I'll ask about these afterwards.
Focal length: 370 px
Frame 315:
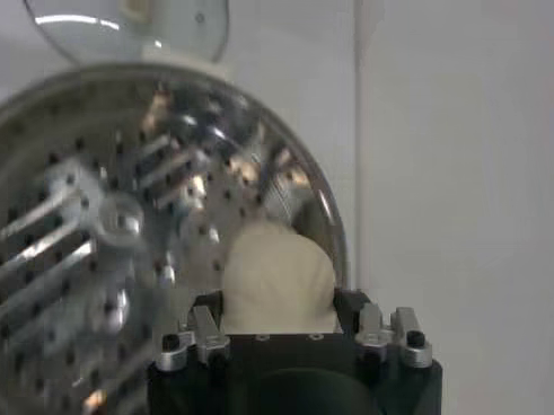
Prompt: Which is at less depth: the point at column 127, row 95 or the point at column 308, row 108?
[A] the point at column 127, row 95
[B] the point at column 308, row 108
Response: [A]

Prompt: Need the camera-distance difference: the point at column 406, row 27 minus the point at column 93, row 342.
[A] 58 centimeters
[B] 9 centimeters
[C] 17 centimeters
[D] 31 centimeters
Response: [D]

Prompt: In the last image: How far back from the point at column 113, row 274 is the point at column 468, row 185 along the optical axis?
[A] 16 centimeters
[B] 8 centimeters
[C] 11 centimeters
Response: [A]

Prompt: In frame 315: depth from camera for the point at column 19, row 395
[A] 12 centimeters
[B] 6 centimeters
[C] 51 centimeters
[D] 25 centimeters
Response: [D]

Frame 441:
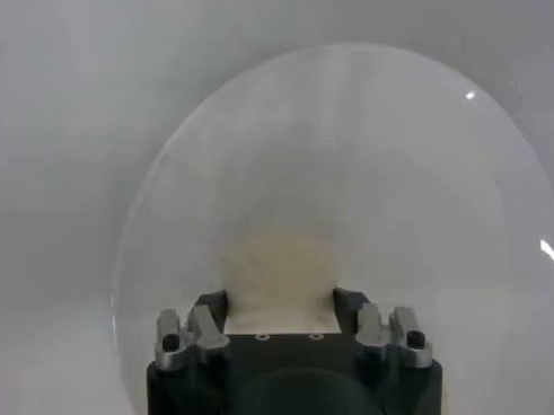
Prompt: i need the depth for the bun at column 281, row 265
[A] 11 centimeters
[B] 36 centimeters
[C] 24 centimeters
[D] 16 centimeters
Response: [C]

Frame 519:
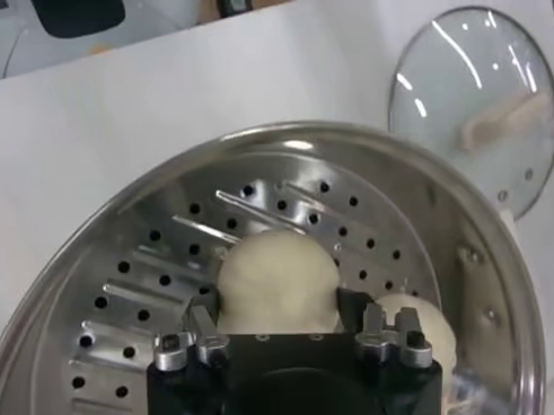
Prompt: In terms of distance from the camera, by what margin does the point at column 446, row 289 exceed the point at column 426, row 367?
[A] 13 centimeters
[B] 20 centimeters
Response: [A]

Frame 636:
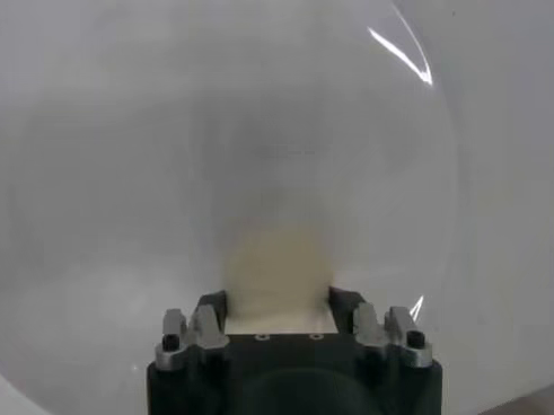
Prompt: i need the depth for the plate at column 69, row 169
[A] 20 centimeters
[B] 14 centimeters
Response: [A]

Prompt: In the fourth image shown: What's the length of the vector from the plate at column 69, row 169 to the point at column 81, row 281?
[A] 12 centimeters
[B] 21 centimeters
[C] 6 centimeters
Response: [C]

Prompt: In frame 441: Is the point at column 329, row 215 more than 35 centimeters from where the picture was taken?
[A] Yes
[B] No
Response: [B]

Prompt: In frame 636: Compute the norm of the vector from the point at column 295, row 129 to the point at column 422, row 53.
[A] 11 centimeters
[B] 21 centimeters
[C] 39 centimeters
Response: [A]

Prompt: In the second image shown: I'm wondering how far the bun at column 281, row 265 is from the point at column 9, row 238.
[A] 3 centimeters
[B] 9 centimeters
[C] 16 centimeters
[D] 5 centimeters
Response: [C]

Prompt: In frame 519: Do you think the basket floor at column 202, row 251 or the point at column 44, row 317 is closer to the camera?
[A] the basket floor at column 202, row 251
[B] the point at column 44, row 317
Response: [B]

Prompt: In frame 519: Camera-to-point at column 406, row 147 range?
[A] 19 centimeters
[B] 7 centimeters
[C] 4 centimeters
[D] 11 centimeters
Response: [A]

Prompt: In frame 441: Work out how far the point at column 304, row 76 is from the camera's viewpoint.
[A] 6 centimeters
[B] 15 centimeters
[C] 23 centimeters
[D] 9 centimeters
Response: [C]

